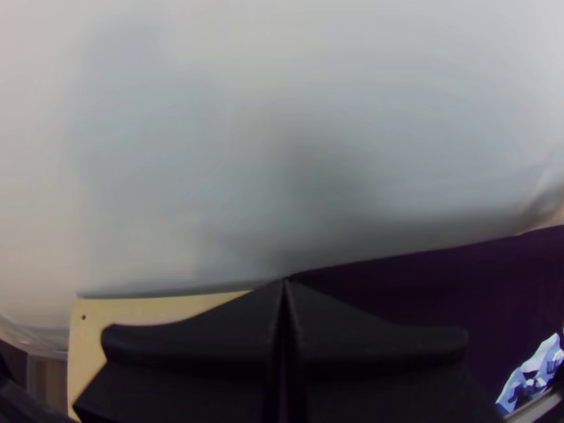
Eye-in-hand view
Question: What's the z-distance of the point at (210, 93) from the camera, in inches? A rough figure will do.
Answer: around 7 inches

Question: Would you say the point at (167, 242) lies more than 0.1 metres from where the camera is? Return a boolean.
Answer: true

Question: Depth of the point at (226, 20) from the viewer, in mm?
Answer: around 134 millimetres

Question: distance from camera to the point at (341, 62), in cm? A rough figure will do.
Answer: around 17 centimetres

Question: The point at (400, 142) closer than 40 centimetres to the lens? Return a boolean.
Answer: true

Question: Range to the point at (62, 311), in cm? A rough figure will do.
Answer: around 34 centimetres

